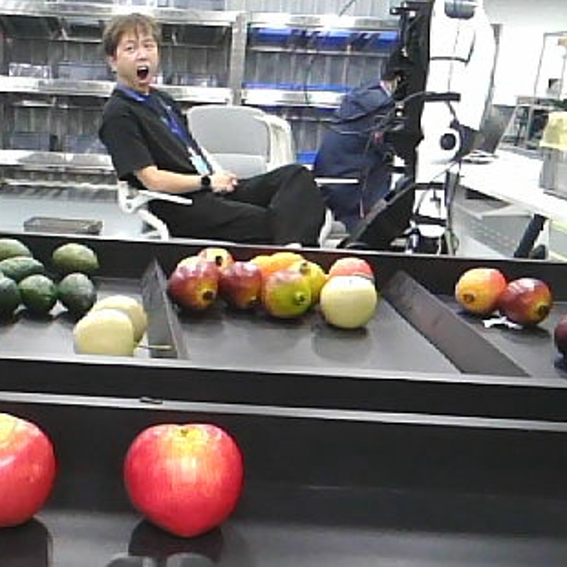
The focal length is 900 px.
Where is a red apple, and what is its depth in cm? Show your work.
Location: (185, 467)
Edge pixels: (125, 481), (242, 481)
Size in pixels = 242 − 125 = 117 px
Physical size ≈ 9.5 cm
Distance from the camera = focal length × physical size ÷ size in pixels = 900 × 9.5 ÷ 117 = 73.1 cm
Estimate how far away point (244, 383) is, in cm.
93.6
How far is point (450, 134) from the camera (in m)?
2.19
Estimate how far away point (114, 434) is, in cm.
83.6
